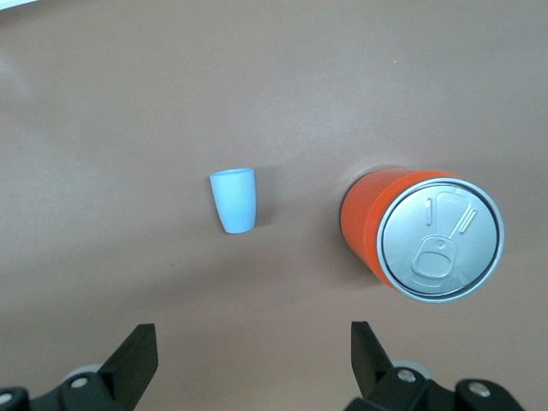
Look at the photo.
<question>Keeping the cup where it is, which way must the grey pull-tab lid be moved to reach it, right or left?</question>
<answer>left</answer>
<question>If the goal is to widen the gap to the cup, should the gripper travel up or down in the image?</question>
<answer>down</answer>
